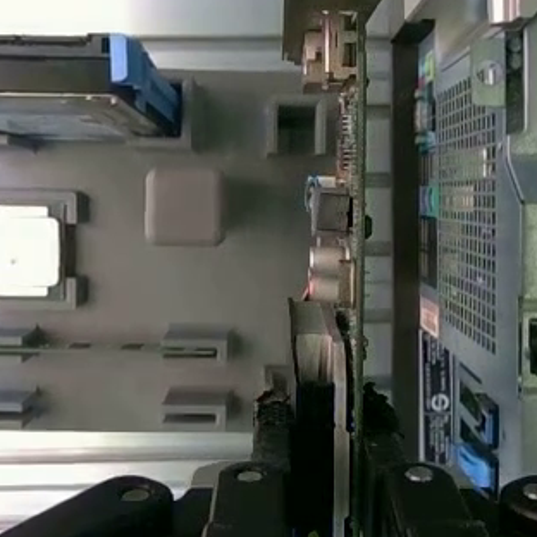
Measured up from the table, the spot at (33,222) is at 1 inch.
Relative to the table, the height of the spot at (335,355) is 10 inches.
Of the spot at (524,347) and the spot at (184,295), the spot at (524,347) is higher.
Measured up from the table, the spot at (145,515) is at 12 inches.
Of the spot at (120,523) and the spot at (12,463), the spot at (12,463) is lower.
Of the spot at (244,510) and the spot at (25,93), the spot at (244,510) is higher.
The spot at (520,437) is 6 inches above the table.
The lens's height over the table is 16 inches.
